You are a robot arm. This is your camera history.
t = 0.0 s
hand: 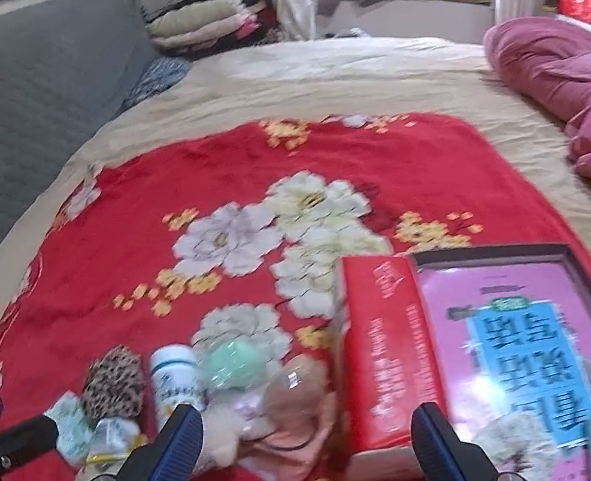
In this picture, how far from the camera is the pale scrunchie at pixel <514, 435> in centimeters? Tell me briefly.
23 cm from the camera.

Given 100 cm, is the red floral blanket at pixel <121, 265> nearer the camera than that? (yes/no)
Yes.

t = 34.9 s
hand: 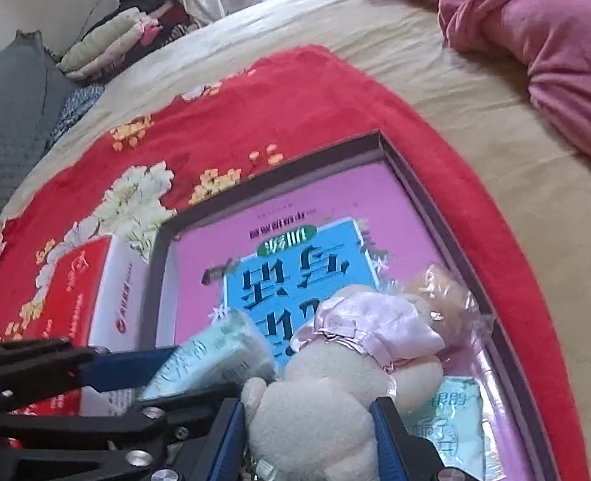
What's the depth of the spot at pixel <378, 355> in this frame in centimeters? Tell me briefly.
The camera is 12 cm from the spot at pixel <378, 355>.

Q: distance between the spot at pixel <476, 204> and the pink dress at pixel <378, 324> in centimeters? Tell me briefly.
About 16 cm.

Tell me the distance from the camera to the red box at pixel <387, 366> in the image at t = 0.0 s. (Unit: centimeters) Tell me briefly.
Roughly 24 cm.

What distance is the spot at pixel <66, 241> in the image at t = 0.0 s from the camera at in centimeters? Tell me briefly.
Maybe 59 cm.

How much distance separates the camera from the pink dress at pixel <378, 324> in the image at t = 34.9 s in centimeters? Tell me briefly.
13 cm from the camera.

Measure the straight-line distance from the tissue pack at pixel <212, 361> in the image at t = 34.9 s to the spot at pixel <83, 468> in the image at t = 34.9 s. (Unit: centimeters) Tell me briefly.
7 cm or so.

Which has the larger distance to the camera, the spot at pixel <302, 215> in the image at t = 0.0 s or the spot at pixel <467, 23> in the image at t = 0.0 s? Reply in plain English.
The spot at pixel <467, 23> in the image at t = 0.0 s, I'd say.

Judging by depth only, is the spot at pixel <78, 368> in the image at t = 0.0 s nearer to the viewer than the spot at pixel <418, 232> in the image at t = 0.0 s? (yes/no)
Yes.

